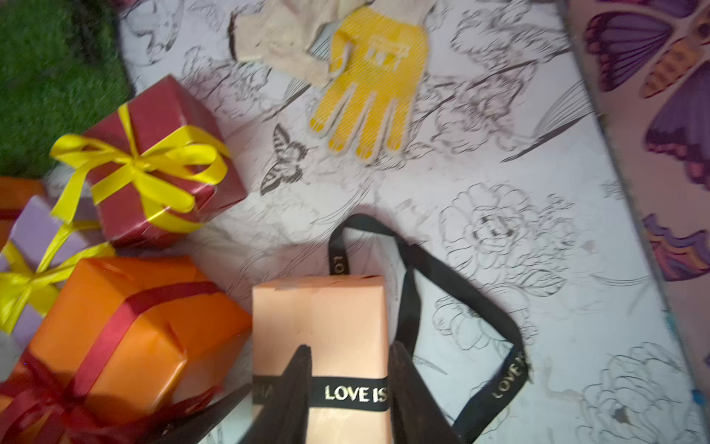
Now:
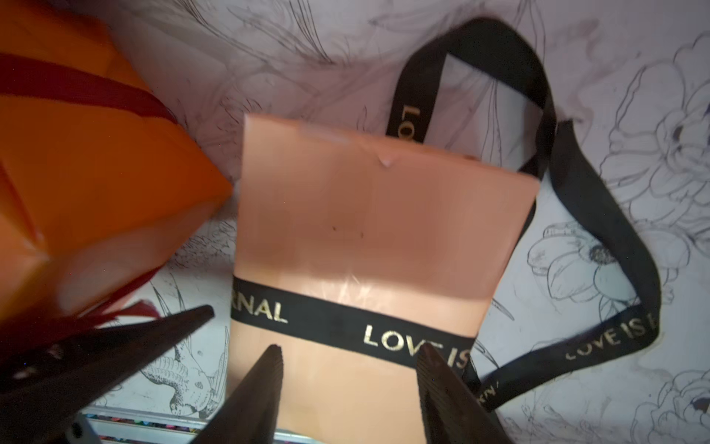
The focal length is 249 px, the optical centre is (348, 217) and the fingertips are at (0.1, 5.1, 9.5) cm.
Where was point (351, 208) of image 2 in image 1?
[304, 319]
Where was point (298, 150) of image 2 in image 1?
[276, 296]
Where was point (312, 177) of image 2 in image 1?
[284, 308]
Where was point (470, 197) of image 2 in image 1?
[355, 297]
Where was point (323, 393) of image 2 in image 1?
out of view
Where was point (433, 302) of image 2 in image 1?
[356, 360]
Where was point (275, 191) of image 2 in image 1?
[269, 319]
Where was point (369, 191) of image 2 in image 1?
[311, 308]
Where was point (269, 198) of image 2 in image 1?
[266, 323]
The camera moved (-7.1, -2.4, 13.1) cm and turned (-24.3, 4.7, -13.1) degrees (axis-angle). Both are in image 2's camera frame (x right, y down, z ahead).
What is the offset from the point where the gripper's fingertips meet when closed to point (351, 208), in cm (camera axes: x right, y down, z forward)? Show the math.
Same point in image 1: (304, 319)
Lens distortion: small
Without the rotation = (304, 319) rotated by (24.3, -4.7, 13.1) degrees = (277, 196)
Shift in x = 277 − 351 = -74 px
Pixels from centre = 277 − 348 = -71 px
Depth = (focal length × move right − pixels from centre × move ahead) ÷ shift = (249 × (-7.1) − (-71) × 13.1) ÷ (-74) = (-1767.9 − (-930.1)) ÷ (-74) = -837.8 ÷ (-74) = 11.3 cm
Right of the camera = (x − centre x) × depth ÷ focal length = (351 − 348) × 11.3 ÷ 249 = 0.1 cm
Down from the camera = (y − centre y) × depth ÷ focal length = (208 − 217) × 11.3 ÷ 249 = -0.4 cm
From the fingertips = (right, down, depth) − fingertips = (0.1, -0.4, 11.3) − (0.1, 5.1, 9.5) = (0.0, -5.5, 1.8) cm
Between the fingers? no
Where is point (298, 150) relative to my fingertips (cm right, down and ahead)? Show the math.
Same point in image 1: (276, 296)
Lens distortion: small
Without the rotation = (276, 296) rotated by (24.3, -4.7, 13.1) degrees = (251, 169)
Shift in x = 251 − 298 = -47 px
Pixels from centre = 251 − 348 = -97 px
Depth = (focal length × move right − pixels from centre × move ahead) ÷ shift = (249 × (-7.1) − (-97) × 13.1) ÷ (-47) = (-1767.9 − (-1270.7)) ÷ (-47) = -497.2 ÷ (-47) = 10.6 cm
Right of the camera ≈ -2.1 cm
Down from the camera ≈ -2.7 cm
From the fingertips = (right, down, depth) − fingertips = (-2.1, -2.7, 10.6) − (0.1, 5.1, 9.5) = (-2.2, -7.8, 1.1) cm
Between the fingers? no
